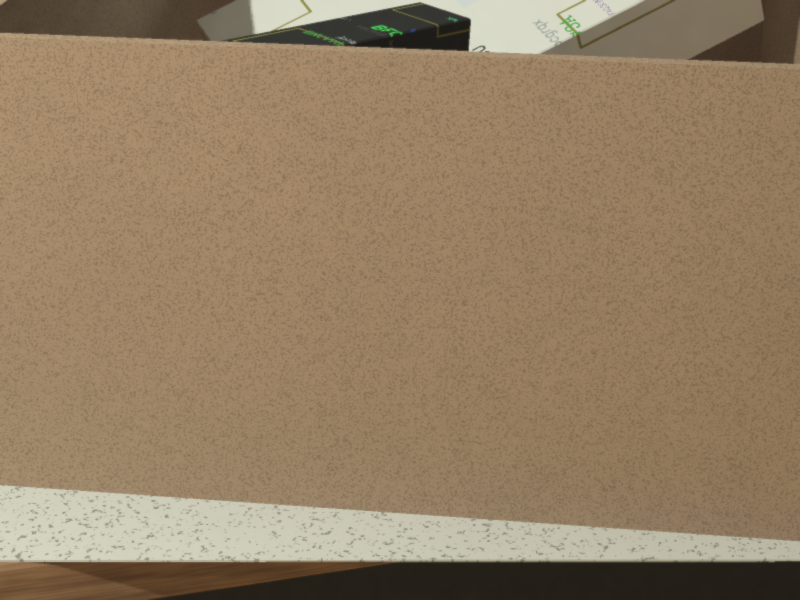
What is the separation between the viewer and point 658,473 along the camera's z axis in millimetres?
793

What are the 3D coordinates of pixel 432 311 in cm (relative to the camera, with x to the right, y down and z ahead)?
(1.4, 0.5, 77.6)

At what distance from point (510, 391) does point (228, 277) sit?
0.445 feet

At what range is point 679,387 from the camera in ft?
2.543

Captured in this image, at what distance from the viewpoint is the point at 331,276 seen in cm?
77.6

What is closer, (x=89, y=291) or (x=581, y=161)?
(x=581, y=161)

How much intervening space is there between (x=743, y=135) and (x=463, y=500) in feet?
0.701

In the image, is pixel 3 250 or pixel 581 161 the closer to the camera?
pixel 581 161

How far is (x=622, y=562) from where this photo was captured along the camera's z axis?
71.15 inches

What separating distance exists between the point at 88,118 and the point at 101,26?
0.701 ft

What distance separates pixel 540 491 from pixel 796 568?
1146 mm

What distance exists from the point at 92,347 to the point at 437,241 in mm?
169

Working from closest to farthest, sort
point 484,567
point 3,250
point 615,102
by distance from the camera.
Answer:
point 615,102, point 3,250, point 484,567

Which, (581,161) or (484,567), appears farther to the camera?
(484,567)

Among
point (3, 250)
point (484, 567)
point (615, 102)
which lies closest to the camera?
point (615, 102)

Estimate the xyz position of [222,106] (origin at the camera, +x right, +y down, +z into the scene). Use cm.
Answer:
(-7.6, -8.3, 75.1)

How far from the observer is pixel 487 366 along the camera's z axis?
0.783 metres

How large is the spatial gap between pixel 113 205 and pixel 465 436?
7.43 inches

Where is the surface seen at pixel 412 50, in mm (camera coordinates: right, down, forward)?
(5, -104, 735)

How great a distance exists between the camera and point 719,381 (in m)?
0.771

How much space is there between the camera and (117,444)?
0.824 metres

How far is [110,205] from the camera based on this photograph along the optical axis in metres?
0.776

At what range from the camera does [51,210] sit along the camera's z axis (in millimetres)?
780
